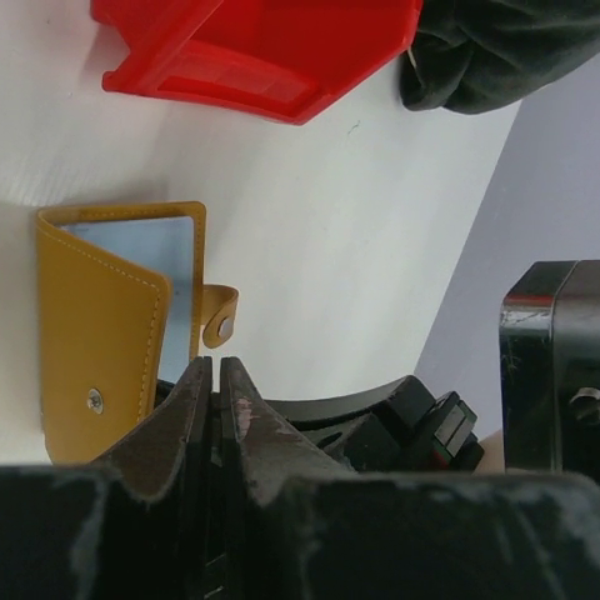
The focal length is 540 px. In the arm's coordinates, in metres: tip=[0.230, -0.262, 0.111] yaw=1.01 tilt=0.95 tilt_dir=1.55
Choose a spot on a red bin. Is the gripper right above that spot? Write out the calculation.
Red bin: pixel (278, 69)
Spot straight below the gripper: (129, 330)
Offset right in the picture ≈ 0.102 m
Offset up in the picture ≈ 0.071 m
Picture right, in the arm's axes = (cos(yaw), sin(yaw)) = (cos(1.01), sin(1.01)) = (0.532, 0.847)
Picture up, in the arm's axes = (-sin(yaw), cos(yaw)) = (-0.847, 0.532)
Move = offset right · picture right + offset up · picture up = 0.102 · (0.532, 0.847) + 0.071 · (-0.847, 0.532) = (-0.006, 0.124) m
Target = tip + move = (0.230, -0.262) + (-0.006, 0.124) = (0.224, -0.138) m
Length of the move = √((-0.006)² + 0.124²) = 0.124 m
Lined up (within 0.02 m)? 0.124 ≥ 0.02, so no
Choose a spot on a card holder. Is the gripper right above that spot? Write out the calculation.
Card holder: pixel (130, 311)
Spot straight below the gripper: (129, 330)
Offset right in the picture ≈ -0.001 m
Offset up in the picture ≈ 0.007 m
Picture right, in the arm's axes = (cos(yaw), sin(yaw)) = (cos(1.01), sin(1.01)) = (0.532, 0.847)
Picture up, in the arm's axes = (-sin(yaw), cos(yaw)) = (-0.847, 0.532)
Move = offset right · picture right + offset up · picture up = -0.001 · (0.532, 0.847) + 0.007 · (-0.847, 0.532) = (-0.006, 0.003) m
Target = tip + move = (0.230, -0.262) + (-0.006, 0.003) = (0.224, -0.259) m
Length of the move = √((-0.006)² + 0.003²) = 0.007 m
Lined up (within 0.02 m)? 0.007 < 0.02, so yes
